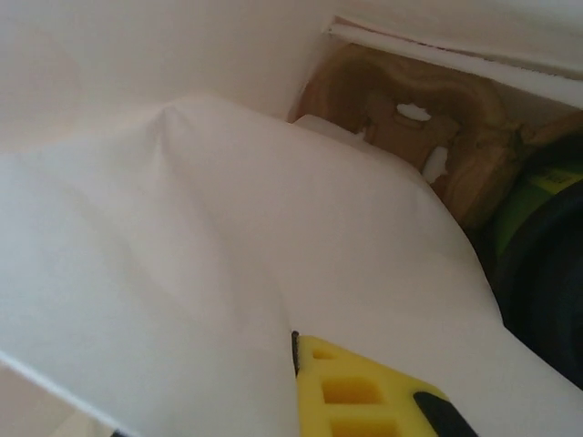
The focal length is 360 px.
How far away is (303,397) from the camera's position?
0.06 metres

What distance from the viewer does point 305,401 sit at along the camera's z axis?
60 millimetres

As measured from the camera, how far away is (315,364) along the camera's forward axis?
7.3 cm

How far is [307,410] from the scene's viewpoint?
0.190ft

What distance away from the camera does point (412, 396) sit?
0.199ft

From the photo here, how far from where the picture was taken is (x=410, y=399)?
0.06 metres
